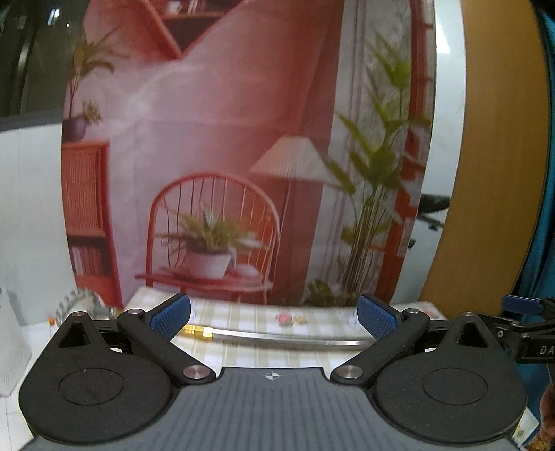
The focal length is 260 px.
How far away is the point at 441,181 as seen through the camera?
3.453 feet

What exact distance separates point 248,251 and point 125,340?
719mm

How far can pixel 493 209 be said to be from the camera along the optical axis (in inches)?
21.29

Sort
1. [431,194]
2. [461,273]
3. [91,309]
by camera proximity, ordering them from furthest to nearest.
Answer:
[431,194] > [461,273] > [91,309]

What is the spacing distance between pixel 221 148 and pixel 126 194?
0.316 meters

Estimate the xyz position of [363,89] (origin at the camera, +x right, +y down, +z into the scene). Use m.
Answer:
(0.273, -0.435, 0.665)

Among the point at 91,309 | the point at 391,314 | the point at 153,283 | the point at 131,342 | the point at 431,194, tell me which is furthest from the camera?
the point at 431,194

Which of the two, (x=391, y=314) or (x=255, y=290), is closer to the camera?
(x=391, y=314)

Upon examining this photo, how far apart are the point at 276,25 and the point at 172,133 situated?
0.435m

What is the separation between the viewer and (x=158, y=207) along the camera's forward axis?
0.708m

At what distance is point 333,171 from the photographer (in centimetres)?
74.6

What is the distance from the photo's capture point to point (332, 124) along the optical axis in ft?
2.280

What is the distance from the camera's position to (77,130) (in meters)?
0.576

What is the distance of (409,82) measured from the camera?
0.665m

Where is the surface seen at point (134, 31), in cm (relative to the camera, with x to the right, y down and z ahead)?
(-40.8, -59.7, 50.4)

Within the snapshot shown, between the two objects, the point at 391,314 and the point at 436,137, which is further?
the point at 436,137

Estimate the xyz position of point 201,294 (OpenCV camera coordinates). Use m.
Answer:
(-0.238, 0.203, 0.831)

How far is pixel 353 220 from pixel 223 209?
41.0cm

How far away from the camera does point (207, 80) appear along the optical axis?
1.983 ft

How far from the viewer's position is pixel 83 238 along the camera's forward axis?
0.696 m

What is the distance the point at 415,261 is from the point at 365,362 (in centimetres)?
128.2

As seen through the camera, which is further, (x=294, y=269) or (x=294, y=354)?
(x=294, y=269)

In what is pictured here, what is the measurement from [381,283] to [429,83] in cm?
76.8
